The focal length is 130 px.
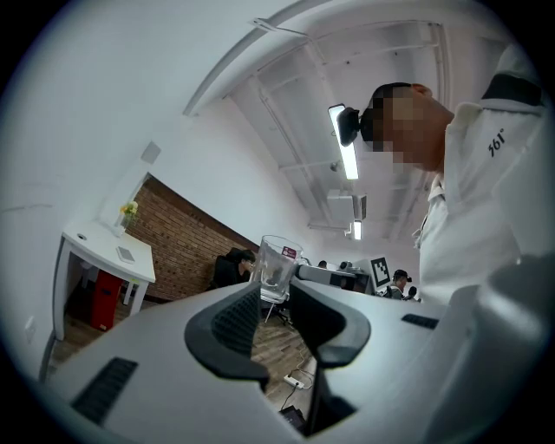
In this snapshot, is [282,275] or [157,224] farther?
[157,224]

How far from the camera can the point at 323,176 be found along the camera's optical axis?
9.043 ft

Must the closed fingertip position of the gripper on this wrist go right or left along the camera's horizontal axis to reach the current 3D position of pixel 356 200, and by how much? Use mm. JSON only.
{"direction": "right", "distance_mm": 1559}

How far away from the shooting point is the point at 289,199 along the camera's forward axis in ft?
10.245

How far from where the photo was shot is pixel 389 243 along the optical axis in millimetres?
3929

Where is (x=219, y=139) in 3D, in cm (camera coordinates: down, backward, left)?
(-116.6, -161.1, 81.7)

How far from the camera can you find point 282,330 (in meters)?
2.203

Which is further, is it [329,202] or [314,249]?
[314,249]

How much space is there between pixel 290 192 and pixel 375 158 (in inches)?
77.48

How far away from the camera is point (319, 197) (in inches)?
131.78

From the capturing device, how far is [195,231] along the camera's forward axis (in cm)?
164.5

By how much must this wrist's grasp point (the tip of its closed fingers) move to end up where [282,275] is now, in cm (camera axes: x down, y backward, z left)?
(4.1, -10.6, -0.1)

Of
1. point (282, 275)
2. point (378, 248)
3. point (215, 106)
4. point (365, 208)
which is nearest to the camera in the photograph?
point (282, 275)

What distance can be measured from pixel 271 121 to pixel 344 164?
1.357 meters

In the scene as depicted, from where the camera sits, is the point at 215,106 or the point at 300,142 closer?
the point at 215,106

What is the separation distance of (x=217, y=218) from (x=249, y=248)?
0.952m

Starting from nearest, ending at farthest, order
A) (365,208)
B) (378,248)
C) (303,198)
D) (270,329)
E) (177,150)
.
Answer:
(177,150) → (270,329) → (365,208) → (303,198) → (378,248)

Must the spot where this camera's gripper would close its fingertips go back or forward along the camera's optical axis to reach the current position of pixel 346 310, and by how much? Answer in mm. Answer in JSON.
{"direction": "back", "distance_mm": 52}

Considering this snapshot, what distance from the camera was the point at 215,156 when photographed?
1616 mm

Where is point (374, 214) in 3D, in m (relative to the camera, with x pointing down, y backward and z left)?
(-0.183, -3.411, -2.907)

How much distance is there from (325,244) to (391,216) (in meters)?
2.705

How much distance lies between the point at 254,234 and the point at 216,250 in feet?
2.360

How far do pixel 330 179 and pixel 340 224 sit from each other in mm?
1656

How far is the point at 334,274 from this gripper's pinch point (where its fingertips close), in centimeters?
16.1

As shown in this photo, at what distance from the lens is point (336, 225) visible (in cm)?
402.4

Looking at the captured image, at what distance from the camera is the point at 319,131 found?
189.7 centimetres

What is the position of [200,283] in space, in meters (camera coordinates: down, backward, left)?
(0.953, -1.725, 1.162)
